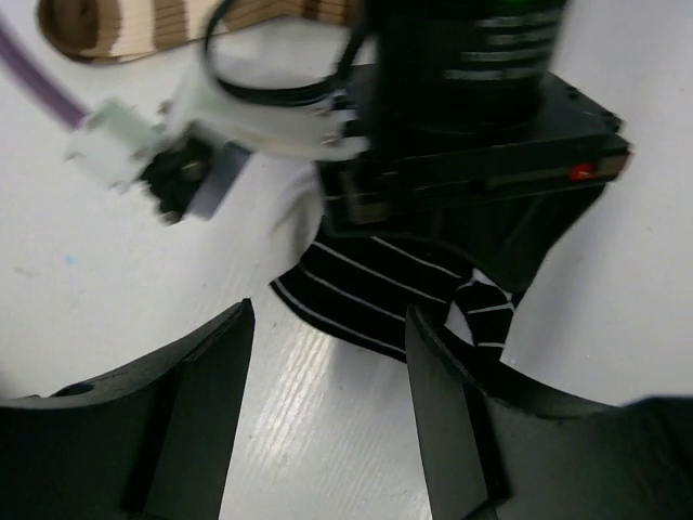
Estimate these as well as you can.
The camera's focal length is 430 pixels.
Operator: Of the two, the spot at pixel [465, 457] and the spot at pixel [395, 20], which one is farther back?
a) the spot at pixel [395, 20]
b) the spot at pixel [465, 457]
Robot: a) the spot at pixel [395, 20]
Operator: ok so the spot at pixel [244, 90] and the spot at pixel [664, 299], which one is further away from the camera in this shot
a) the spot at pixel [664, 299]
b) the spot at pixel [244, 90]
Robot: a) the spot at pixel [664, 299]
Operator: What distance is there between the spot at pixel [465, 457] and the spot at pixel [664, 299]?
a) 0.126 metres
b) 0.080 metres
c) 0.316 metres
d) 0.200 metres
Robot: d) 0.200 metres
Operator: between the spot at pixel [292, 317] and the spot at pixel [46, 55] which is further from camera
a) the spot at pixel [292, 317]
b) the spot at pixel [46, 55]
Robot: b) the spot at pixel [46, 55]
